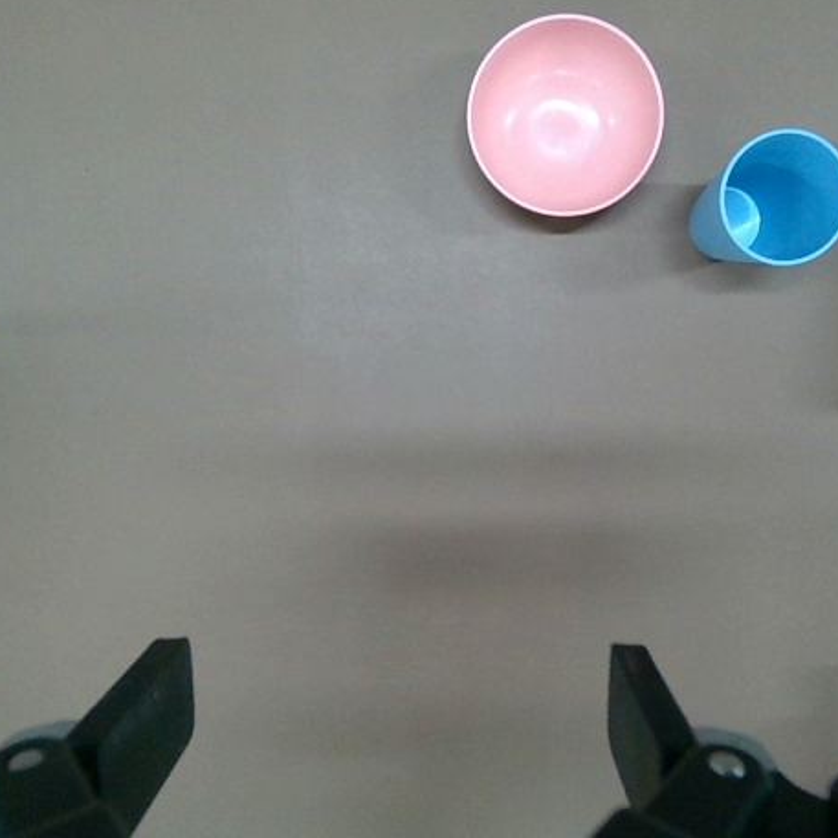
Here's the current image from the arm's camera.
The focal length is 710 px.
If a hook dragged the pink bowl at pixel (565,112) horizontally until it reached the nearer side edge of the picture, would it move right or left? right
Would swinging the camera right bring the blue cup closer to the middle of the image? yes
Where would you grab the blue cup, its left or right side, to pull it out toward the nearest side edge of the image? right
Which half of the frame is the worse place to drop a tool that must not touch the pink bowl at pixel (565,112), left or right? right
